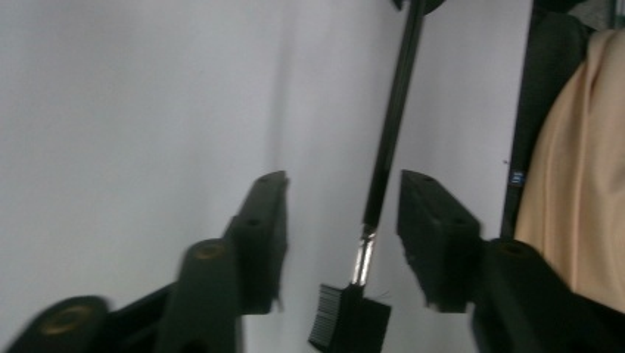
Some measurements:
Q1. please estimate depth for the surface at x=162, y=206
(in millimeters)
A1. 147

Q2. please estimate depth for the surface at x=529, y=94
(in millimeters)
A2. 256

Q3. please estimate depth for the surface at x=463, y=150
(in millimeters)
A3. 171

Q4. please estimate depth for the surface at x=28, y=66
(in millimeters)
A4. 144

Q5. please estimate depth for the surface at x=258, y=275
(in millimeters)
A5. 74

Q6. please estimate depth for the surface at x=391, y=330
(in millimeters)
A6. 158

